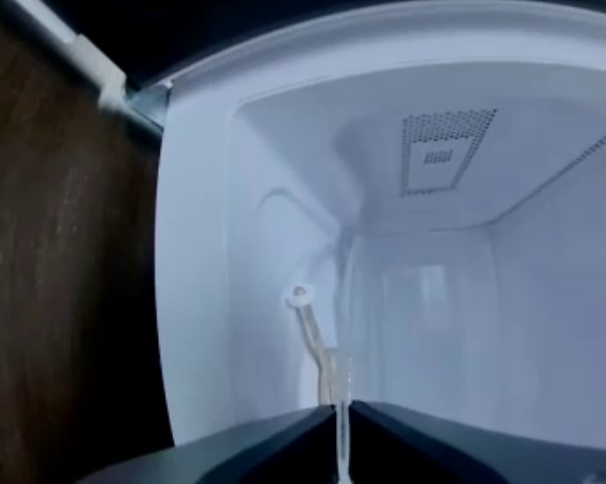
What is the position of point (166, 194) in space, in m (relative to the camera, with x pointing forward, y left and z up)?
(0.086, 0.046, 0.017)

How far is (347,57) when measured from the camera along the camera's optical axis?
0.073 meters

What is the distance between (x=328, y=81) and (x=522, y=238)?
0.241 meters

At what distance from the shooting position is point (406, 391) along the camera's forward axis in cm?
28.6

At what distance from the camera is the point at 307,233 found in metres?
0.171

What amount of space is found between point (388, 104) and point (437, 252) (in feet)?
0.848

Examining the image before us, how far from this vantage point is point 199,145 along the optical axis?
0.085 meters

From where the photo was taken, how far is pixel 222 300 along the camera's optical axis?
0.076 meters

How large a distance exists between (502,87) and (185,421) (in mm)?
153

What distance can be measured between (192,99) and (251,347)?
9.0cm

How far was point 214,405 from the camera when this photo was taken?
0.233 ft

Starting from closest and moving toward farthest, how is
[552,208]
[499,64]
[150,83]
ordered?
[499,64]
[150,83]
[552,208]

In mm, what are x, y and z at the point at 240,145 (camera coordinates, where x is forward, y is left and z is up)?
(88, 21, 33)

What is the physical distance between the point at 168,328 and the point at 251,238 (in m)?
0.042

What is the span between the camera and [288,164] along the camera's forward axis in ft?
0.405

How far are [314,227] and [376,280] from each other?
16.8cm

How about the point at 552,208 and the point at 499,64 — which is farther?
the point at 552,208

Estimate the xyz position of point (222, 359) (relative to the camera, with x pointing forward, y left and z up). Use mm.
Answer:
(73, 24, -34)

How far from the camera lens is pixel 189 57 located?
7.4 centimetres

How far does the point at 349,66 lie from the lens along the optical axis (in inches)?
2.86

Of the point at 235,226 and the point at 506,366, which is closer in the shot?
the point at 235,226

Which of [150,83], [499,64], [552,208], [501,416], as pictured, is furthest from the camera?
[501,416]

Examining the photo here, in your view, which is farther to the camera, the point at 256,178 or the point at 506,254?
the point at 506,254
